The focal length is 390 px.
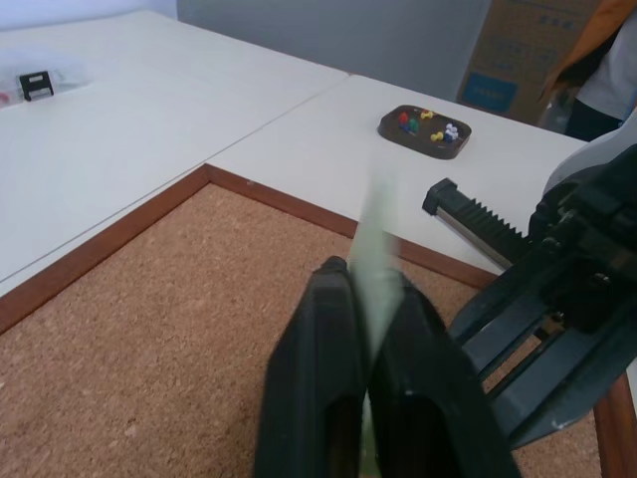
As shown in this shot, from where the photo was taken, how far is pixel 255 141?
1.143 ft

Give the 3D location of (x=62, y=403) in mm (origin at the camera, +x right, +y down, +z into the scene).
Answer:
(-100, 63, 150)

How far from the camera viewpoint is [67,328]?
0.176 meters

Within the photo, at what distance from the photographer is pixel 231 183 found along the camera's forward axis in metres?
0.281

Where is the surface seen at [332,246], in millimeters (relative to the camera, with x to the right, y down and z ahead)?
(8, 3, 245)

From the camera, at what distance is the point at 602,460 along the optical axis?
0.161m

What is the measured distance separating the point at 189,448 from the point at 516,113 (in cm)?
82.4

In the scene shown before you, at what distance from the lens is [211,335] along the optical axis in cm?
18.4

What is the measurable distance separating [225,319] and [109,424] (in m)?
0.064

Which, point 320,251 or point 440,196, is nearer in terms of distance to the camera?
point 440,196

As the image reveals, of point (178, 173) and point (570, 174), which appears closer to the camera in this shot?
point (570, 174)

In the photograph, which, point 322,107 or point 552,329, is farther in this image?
point 322,107

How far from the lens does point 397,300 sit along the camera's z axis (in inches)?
2.80

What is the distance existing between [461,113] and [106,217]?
415 mm

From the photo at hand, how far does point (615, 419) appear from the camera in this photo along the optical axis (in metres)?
0.172

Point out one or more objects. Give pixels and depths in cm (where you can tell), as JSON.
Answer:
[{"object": "tray", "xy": [393, 134], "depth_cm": 38.3}, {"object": "green note", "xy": [377, 234]}]

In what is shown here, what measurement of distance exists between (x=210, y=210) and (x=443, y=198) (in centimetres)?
15.6

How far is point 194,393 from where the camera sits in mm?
161
